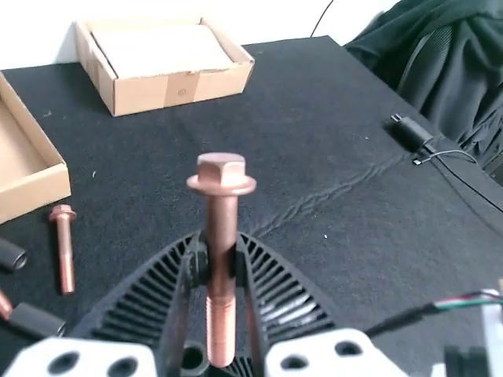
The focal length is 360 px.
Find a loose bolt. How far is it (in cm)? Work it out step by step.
Position in the image: (63, 247)
Edge pixels: (62, 204), (62, 293)
Size in pixels = 293 - 204 = 89 px
True size ≈ 6.7 cm
Distance = focal length · true size / size in pixels = 360 · 6.7 / 89 = 27.1 cm
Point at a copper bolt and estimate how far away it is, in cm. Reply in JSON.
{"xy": [220, 228], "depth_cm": 11.8}
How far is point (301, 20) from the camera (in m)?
0.572
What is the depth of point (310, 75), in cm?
52.2
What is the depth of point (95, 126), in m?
0.350
